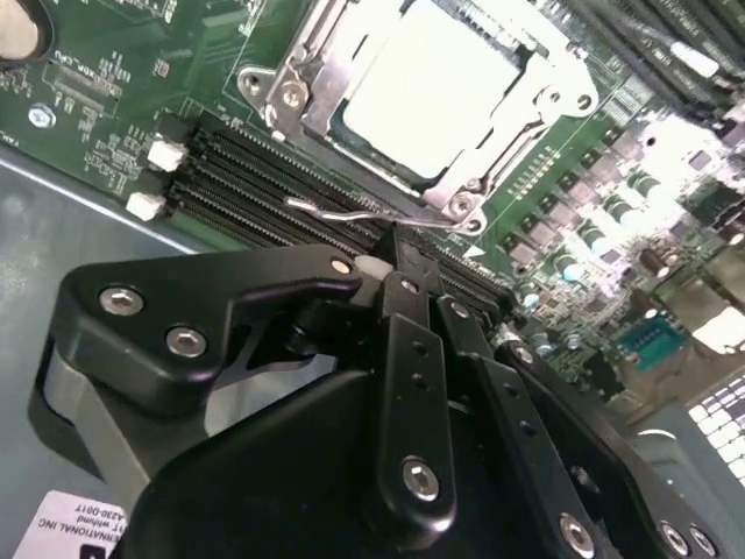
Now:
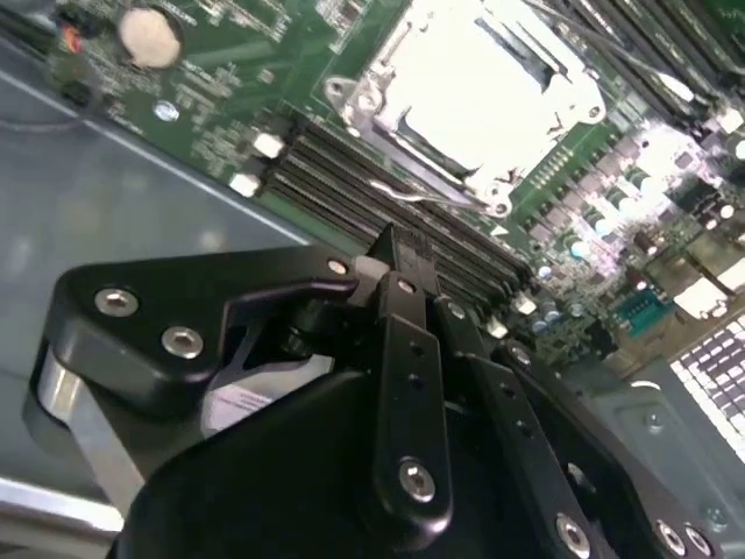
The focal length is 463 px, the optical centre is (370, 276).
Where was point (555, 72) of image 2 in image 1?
[532, 53]
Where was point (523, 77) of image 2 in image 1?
[491, 58]
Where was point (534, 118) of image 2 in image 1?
[509, 113]
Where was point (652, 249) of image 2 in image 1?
[663, 270]
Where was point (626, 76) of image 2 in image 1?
[624, 55]
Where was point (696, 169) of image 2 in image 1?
[716, 171]
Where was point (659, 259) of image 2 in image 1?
[671, 280]
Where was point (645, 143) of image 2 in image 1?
[650, 141]
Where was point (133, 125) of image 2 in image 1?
[6, 135]
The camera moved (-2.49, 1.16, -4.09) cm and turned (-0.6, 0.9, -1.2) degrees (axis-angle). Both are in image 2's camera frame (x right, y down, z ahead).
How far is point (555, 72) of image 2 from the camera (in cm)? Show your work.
Match in image 1: (532, 53)
Lens distortion: small
Without the rotation = (532, 53) rotated by (0.6, -0.9, 1.2) degrees = (529, 52)
Disparity in x = 529 - 555 = -26 px
Pixels from centre = 529 - 370 = 159 px
Depth = (focal length * move right - pixels from centre * move ahead) / disparity = (463 * (-2.49) - 159 * (-4.09)) / (-26) = (-1152.87 - (-650.31)) / (-26) = -502.56 / (-26) = 19.3 cm
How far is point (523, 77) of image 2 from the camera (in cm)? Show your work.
Match in image 1: (491, 58)
Lens distortion: small
Without the rotation = (491, 58) rotated by (0.6, -0.9, 1.2) degrees = (488, 55)
Disparity in x = 488 - 523 = -35 px
Pixels from centre = 488 - 370 = 118 px
Depth = (focal length * move right - pixels from centre * move ahead) / disparity = (463 * (-2.49) - 118 * (-4.09)) / (-35) = (-1152.87 - (-482.62)) / (-35) = -670.25 / (-35) = 19.1 cm
